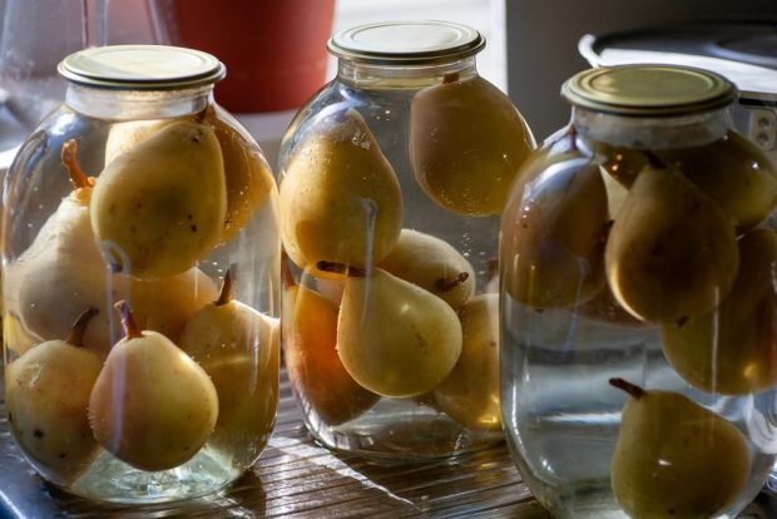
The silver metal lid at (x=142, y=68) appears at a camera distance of 42.3 in.
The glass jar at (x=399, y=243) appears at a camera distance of 44.3 in.
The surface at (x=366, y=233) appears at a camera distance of 43.2 in.
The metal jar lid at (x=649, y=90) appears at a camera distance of 39.8 in.
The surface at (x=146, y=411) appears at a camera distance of 41.3 in.
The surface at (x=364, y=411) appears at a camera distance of 45.5 in.
